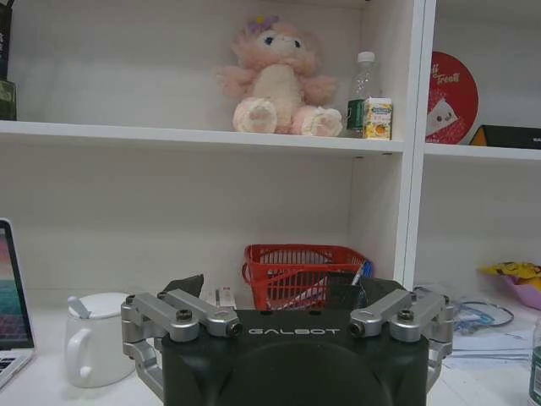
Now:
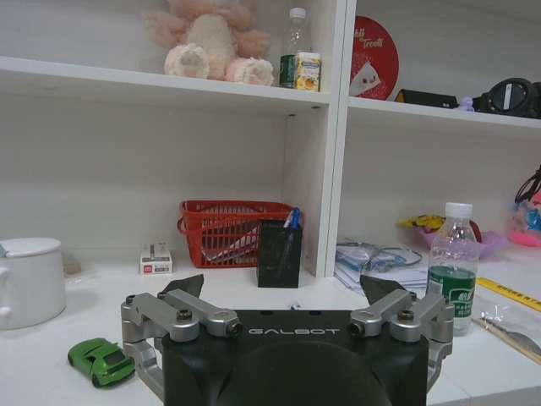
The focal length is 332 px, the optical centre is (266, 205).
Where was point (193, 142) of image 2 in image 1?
[258, 186]
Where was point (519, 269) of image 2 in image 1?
out of view
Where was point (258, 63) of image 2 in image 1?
[326, 113]
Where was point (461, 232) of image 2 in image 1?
out of view
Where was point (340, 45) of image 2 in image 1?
[414, 89]
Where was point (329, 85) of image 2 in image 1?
[402, 130]
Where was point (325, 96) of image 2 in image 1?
[398, 143]
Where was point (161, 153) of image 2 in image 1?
[227, 198]
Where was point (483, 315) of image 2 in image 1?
out of view
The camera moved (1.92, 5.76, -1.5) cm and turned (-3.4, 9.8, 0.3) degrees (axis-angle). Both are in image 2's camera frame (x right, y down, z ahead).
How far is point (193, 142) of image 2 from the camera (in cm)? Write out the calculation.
In image 1: (258, 186)
Lens distortion: small
Without the rotation = (258, 186) rotated by (3.4, -9.8, -0.3) degrees = (200, 166)
Disparity in y = 166 - 142 = 24 px
Pixels from centre = 166 - 205 = -39 px
Depth = (focal length * move down - pixels from centre * move ahead) / disparity = (332 * 5.76 - (-39) * (-1.5)) / 24 = (1912.32 - 58.5) / 24 = 1853.82 / 24 = 77.2 cm
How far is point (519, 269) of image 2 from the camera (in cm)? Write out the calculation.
In image 1: out of view, so can't triangulate
Estimated depth ~ 76.8 cm
